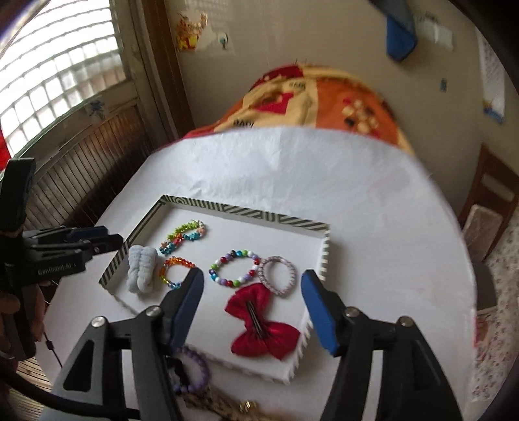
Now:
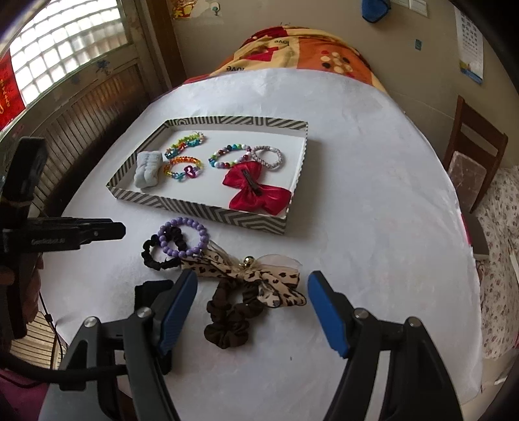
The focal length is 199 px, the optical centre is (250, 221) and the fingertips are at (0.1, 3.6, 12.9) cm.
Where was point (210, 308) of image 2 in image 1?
out of view
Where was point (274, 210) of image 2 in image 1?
[280, 357]
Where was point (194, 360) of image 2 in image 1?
out of view
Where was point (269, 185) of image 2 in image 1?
[276, 322]
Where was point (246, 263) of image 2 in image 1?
[247, 407]
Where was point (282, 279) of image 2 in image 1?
out of view
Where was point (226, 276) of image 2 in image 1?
[227, 418]
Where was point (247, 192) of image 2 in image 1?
[251, 333]
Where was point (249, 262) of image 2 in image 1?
[250, 408]
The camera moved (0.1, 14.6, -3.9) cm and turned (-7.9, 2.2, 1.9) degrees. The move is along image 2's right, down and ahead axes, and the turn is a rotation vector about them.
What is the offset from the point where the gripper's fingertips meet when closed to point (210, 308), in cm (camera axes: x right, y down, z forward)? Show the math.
In image 1: out of view, so can't triangulate
Depth by eye ≈ 18.0 cm
Right of the camera ≈ -4.0 cm
Down from the camera ≈ 8.6 cm
From the fingertips = (right, down, depth) − fingertips = (-4.0, 8.6, 18.0) − (0.1, 3.6, 12.9) = (-4.1, 5.0, 5.1) cm
Would closing now pinch that exact spot? no
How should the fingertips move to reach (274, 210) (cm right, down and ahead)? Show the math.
In image 1: (280, 357)
Lens distortion: too large to triangulate
Depth by eye ≈ 25.4 cm
Right of the camera = (x − centre x) × depth / focal length = (274 − 250) × 25.4 / 199 = 3.1 cm
Down from the camera = (y − centre y) × depth / focal length = (210 − 221) × 25.4 / 199 = -1.4 cm
From the fingertips = (right, down, depth) − fingertips = (3.1, -1.4, 25.4) − (0.1, 3.6, 12.9) = (3.0, -5.0, 12.5) cm
Would closing now pinch that exact spot? no
